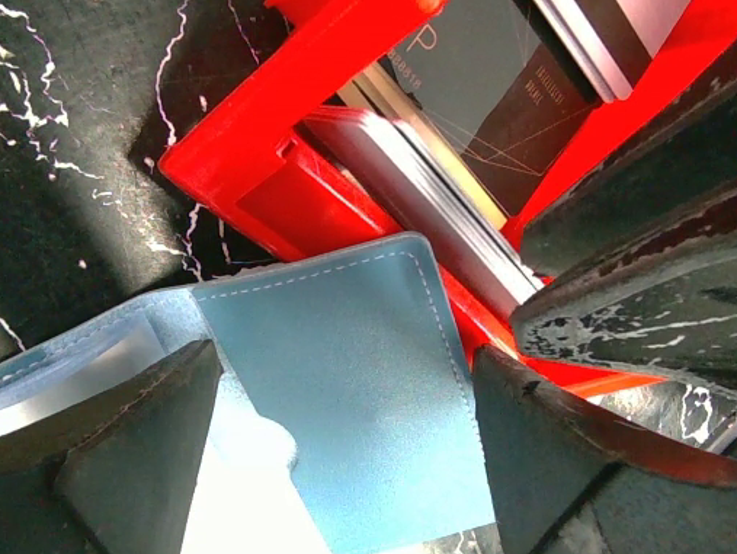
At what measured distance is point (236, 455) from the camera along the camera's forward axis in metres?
0.161

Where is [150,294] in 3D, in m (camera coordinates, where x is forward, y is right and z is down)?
(0.143, -0.056, 0.004)

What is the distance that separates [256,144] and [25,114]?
58mm

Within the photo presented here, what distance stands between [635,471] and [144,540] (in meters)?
0.080

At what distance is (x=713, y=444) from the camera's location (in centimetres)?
30.7

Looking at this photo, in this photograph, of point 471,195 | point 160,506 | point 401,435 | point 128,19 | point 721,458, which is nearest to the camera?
point 721,458

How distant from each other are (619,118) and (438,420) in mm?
113

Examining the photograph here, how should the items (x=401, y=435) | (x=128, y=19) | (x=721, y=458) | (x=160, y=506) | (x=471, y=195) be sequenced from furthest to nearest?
(x=471, y=195) > (x=401, y=435) > (x=128, y=19) > (x=160, y=506) > (x=721, y=458)

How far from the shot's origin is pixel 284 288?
0.134 meters

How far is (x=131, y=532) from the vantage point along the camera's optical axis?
91mm

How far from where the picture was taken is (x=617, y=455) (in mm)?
76

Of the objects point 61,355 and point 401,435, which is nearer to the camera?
point 61,355

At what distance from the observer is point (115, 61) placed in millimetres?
131

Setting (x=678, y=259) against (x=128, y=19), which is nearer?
(x=678, y=259)

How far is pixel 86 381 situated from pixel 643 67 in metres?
0.192

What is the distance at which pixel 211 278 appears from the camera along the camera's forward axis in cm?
15.3

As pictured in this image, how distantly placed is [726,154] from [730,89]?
1.0cm

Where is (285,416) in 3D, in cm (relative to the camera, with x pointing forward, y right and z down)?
(15.4, -2.3, 3.8)

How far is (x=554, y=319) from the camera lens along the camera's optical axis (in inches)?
3.86

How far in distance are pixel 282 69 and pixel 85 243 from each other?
0.236ft

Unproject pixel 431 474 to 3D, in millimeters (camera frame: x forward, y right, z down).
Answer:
(161, 18, 56)

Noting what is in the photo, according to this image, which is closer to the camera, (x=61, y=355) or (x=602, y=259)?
(x=602, y=259)

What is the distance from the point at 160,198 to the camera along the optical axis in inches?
5.60
